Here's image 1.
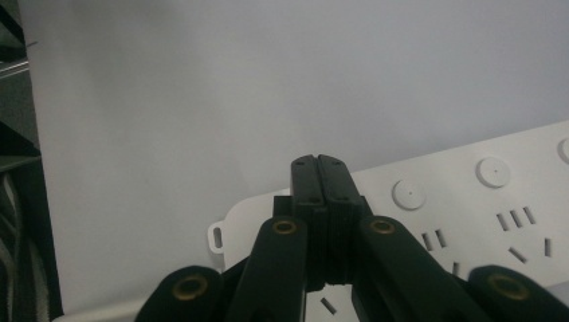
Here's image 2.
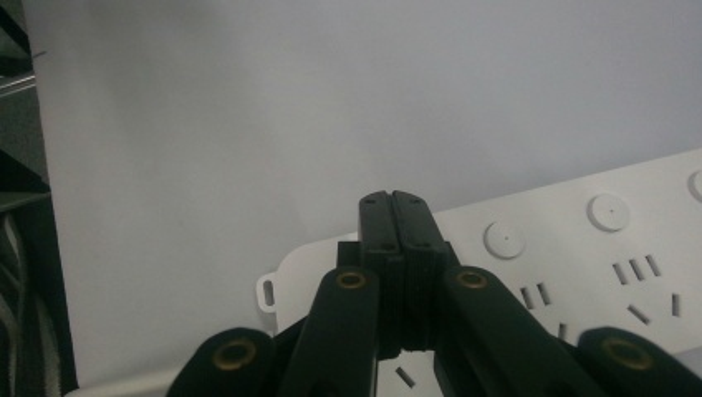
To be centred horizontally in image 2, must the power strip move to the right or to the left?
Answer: left
